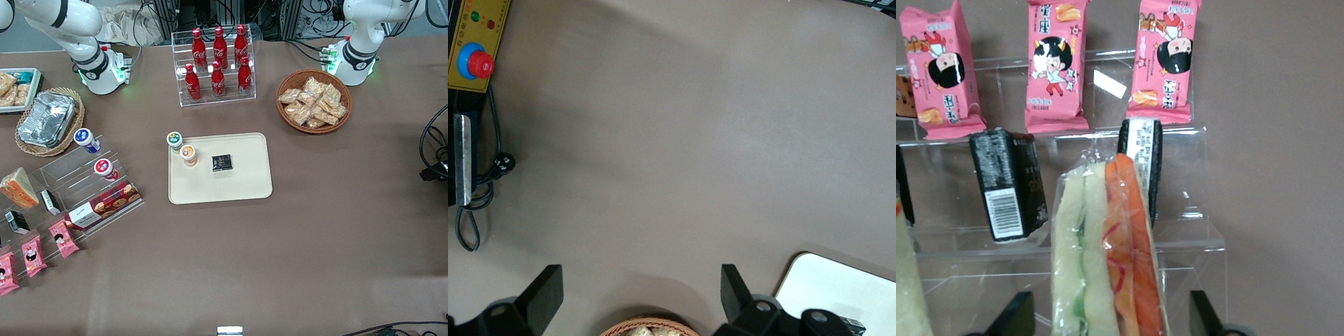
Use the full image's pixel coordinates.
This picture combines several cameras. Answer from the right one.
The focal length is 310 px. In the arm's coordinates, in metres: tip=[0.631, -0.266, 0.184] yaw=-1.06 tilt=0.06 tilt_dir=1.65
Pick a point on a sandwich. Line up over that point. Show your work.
Sandwich: pixel (1112, 280)
Where the gripper would land: (1114, 297)
Gap right in the picture ≈ 0.001 m
Gap up in the picture ≈ 0.016 m
Picture right, in the arm's axes = (cos(yaw), sin(yaw)) = (cos(-1.06), sin(-1.06)) = (0.489, -0.872)
Picture up, in the arm's axes = (-sin(yaw), cos(yaw)) = (0.872, 0.489)
Move = gap right · picture right + gap up · picture up = 0.001 · (0.489, -0.872) + 0.016 · (0.872, 0.489) = (0.014, 0.007) m
Target = tip + move = (0.631, -0.266) + (0.014, 0.007) = (0.645, -0.259) m
Distance to move = √(0.014² + 0.007²) = 0.016 m
Lined up to begin with (within 0.02 m)? 0.016 < 0.02, so yes
